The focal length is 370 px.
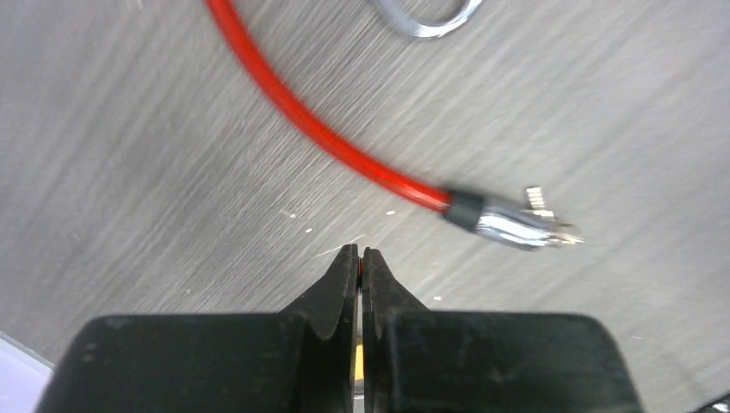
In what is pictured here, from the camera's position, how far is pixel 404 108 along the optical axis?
224mm

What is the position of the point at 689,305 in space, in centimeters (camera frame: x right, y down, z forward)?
(22.9, 6.9, 25.9)

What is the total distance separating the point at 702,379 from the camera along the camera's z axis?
28.1 cm

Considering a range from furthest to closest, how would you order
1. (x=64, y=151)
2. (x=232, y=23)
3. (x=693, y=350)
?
(x=693, y=350) > (x=64, y=151) > (x=232, y=23)

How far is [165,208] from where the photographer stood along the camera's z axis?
0.835 feet

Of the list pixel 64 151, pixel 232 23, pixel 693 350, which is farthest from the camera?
pixel 693 350

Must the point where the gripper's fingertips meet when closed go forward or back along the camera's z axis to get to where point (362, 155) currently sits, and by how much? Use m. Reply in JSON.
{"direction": "forward", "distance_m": 0.079}

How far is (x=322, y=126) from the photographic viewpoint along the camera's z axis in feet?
0.735

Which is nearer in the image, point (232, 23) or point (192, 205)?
point (232, 23)

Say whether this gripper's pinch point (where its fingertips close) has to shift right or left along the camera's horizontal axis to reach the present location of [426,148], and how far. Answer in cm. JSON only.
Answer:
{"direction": "right", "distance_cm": 4.1}

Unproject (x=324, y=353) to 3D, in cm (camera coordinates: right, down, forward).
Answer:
(-0.6, 2.0, 5.1)

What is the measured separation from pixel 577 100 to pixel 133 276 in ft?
1.064

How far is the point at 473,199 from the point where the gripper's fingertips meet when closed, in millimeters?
102

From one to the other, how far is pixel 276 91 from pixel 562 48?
0.164 m

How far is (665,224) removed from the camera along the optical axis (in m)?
0.240

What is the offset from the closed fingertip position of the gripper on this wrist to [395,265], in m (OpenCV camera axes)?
(0.025, 0.022, 0.111)

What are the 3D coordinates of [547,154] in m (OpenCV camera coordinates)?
(0.112, -0.033, 0.228)

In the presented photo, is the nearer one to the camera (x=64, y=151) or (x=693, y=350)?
(x=64, y=151)

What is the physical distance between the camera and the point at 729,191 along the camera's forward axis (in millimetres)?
230

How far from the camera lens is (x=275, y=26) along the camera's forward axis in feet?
0.693

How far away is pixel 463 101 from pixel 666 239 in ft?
0.545

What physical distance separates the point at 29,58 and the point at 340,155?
198 millimetres

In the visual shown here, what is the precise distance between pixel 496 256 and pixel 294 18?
0.197 m

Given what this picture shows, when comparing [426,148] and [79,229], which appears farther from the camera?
[79,229]

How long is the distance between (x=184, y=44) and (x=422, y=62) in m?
0.140

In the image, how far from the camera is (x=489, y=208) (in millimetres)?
221

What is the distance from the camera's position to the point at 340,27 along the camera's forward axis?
8.26 inches
